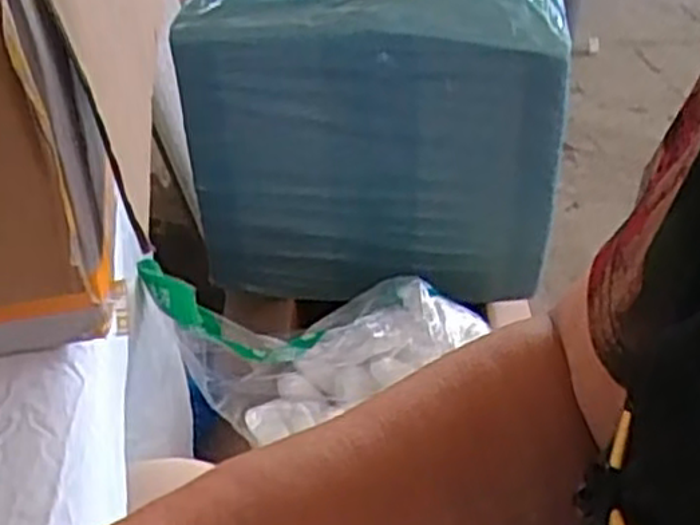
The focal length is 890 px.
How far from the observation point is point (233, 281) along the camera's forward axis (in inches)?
42.95

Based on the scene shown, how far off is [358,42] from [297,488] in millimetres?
675

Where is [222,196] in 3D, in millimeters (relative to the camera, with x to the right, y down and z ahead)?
(-149, -78, 1041)

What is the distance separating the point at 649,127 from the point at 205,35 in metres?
1.348

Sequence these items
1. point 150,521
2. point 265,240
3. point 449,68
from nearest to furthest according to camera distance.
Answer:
point 150,521 < point 449,68 < point 265,240

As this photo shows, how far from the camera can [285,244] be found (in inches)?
42.17

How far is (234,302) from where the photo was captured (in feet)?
3.618

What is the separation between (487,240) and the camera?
40.74 inches

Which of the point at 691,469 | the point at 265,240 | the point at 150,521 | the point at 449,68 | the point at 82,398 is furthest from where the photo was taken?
the point at 265,240

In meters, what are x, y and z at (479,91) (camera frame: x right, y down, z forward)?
(0.136, -0.179, 0.923)

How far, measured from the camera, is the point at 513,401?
351mm

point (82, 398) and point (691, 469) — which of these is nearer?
point (691, 469)

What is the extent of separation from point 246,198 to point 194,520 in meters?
0.766

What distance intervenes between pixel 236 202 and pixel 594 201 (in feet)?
3.083

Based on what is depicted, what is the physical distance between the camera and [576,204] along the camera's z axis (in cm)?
175.9

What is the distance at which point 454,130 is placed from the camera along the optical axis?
95.0cm

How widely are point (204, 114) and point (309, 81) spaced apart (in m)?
0.126

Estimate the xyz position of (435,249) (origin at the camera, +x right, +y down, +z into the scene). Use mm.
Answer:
(100, -15, 1039)

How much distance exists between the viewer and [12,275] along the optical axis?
465 mm

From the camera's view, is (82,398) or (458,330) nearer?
(82,398)

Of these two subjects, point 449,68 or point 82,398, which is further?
point 449,68

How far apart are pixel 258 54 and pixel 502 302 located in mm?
435

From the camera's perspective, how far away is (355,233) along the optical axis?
1.033m
